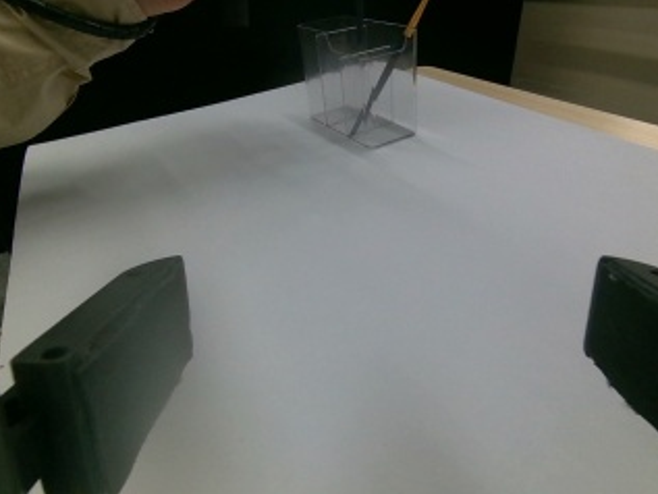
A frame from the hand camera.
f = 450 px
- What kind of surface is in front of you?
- It is a plain white, flat tabletop.
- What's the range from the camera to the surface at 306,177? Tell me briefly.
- Around 40.2 centimetres.
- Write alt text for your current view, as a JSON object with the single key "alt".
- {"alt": "A clear plastic holder with a slim tool in it stands near the far edge of a white table, seen between two dark gripper fingers."}
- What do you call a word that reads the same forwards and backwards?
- A palindrome
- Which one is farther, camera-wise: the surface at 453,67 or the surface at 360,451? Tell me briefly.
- I'd go with the surface at 453,67.
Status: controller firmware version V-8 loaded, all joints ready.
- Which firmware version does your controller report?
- My controller reports firmware version V-8.
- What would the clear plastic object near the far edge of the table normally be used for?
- Holding pens or small tools
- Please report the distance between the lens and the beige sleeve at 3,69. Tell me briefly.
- I'd say 36.2 centimetres.
